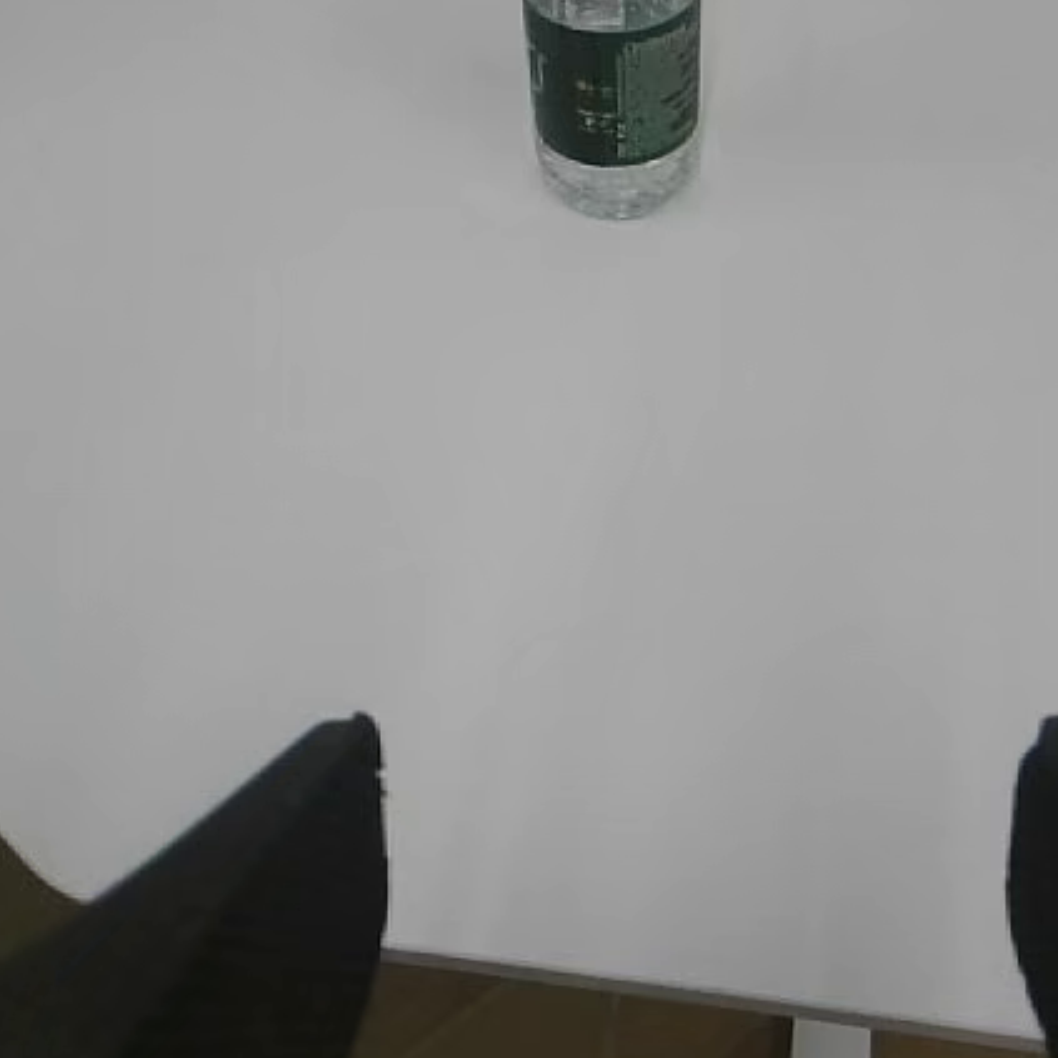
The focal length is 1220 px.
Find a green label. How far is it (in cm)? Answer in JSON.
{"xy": [614, 93], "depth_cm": 40.7}
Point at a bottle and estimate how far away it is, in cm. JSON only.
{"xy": [609, 13], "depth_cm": 38.4}
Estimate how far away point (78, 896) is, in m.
0.317
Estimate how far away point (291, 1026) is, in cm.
9.4
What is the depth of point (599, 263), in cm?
44.1
